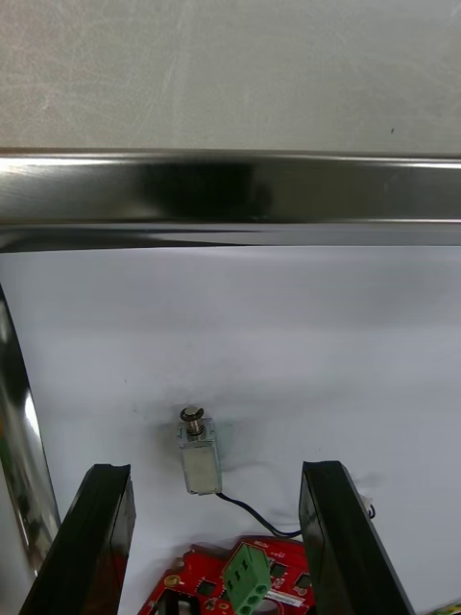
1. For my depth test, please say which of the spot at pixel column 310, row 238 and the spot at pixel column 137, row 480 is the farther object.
The spot at pixel column 137, row 480.
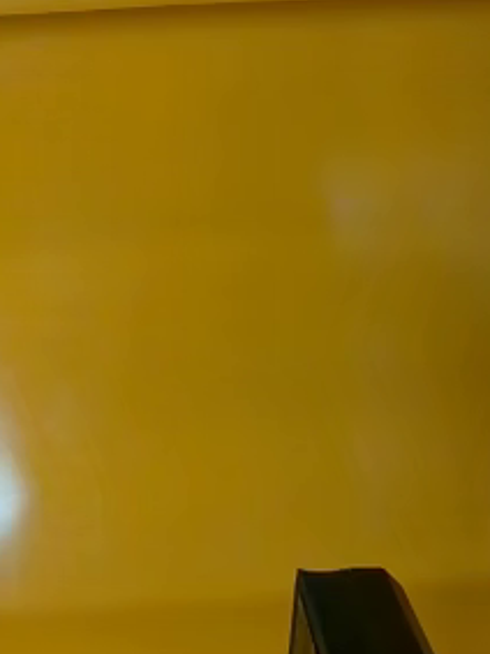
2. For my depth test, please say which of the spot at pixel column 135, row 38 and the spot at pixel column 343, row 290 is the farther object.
The spot at pixel column 343, row 290.
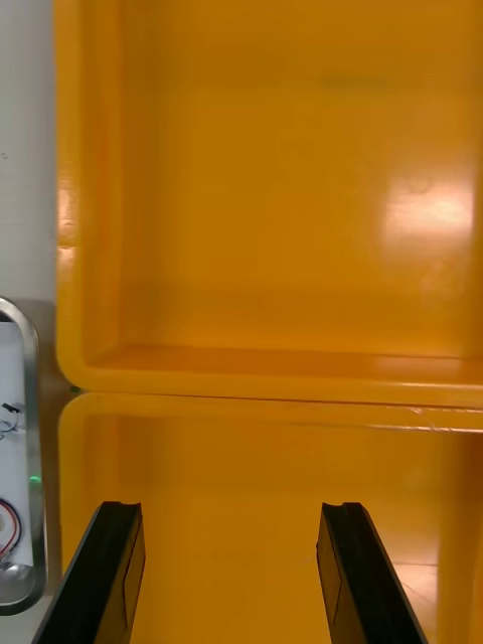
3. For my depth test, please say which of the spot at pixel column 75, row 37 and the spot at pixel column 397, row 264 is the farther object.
The spot at pixel column 397, row 264.
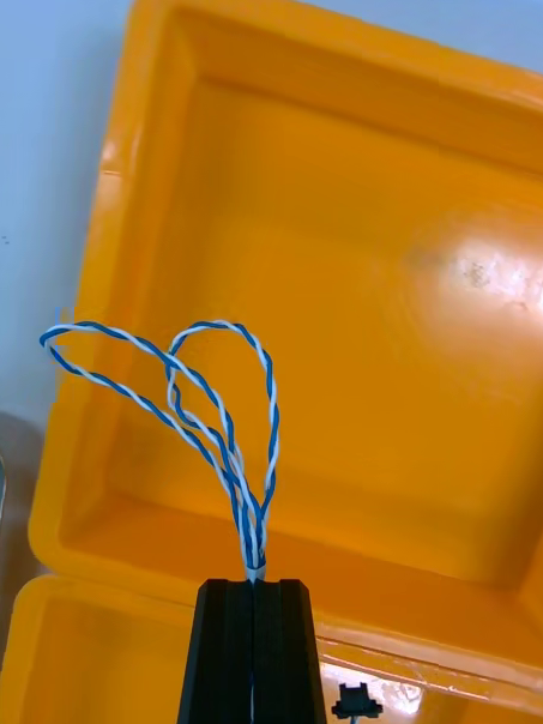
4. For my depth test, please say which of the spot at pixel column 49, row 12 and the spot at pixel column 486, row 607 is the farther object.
The spot at pixel column 486, row 607.
